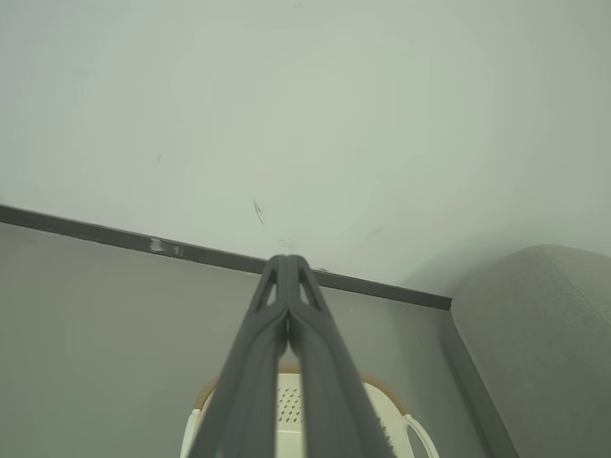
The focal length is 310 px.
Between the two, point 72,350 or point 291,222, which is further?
point 291,222

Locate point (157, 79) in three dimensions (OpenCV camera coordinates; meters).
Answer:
(-0.220, -0.223, 0.441)

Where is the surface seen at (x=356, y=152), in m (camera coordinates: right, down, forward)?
(0.087, -0.132, 0.536)

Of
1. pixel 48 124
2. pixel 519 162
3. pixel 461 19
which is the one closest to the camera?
pixel 461 19

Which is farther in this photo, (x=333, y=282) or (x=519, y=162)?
(x=333, y=282)

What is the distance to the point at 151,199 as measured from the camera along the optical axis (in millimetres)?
579

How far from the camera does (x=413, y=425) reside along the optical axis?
39.5 cm

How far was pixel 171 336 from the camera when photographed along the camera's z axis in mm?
517

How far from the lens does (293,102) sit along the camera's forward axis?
0.474 m

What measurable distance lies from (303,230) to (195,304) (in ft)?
0.839

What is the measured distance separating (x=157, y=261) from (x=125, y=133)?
0.260m

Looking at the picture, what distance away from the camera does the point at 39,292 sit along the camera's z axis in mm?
486

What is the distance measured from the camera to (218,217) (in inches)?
24.23

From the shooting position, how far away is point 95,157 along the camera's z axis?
51.8 centimetres

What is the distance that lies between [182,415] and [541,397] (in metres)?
0.518

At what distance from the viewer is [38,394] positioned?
38.5 centimetres

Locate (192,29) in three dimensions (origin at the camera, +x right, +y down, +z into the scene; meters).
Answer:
(-0.154, -0.273, 0.402)

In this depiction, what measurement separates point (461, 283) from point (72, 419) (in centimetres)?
79.8

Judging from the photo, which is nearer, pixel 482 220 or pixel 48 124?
pixel 48 124

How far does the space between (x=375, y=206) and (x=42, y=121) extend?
1.972 ft

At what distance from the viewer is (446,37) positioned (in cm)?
42.5

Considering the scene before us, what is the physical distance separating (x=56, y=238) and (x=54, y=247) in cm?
2.5

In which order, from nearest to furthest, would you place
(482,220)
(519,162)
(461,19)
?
(461,19), (519,162), (482,220)
